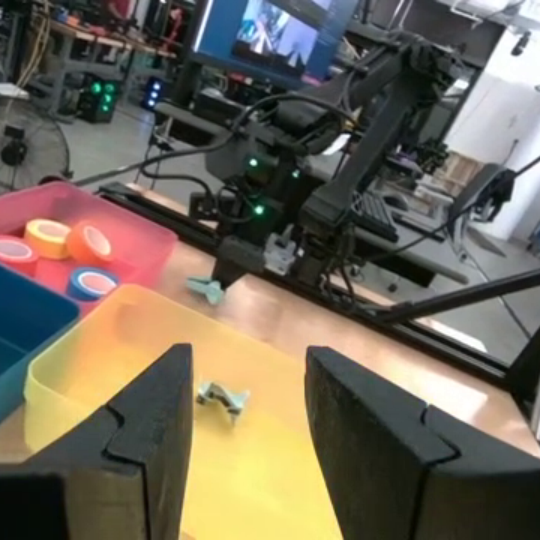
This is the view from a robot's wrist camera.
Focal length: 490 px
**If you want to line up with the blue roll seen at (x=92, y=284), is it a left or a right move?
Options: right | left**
left

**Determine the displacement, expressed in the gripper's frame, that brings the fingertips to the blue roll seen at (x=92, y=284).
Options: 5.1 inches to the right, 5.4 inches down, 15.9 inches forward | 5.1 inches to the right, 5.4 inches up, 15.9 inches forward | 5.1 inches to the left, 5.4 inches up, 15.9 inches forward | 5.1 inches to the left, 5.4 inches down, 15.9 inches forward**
5.1 inches to the left, 5.4 inches down, 15.9 inches forward

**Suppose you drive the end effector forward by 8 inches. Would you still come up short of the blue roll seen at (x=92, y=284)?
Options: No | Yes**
Yes

